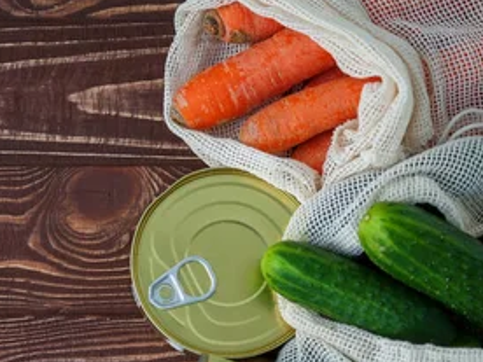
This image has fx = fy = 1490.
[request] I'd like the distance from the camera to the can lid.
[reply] Roughly 71.3 centimetres
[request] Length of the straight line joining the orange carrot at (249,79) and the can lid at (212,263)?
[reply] Roughly 9.0 centimetres
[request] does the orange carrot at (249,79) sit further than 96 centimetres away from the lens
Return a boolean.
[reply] False
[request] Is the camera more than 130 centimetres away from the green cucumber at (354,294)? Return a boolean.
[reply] False
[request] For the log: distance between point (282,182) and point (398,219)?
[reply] Roughly 7.2 centimetres
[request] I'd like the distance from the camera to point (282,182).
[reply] Roughly 71.4 centimetres
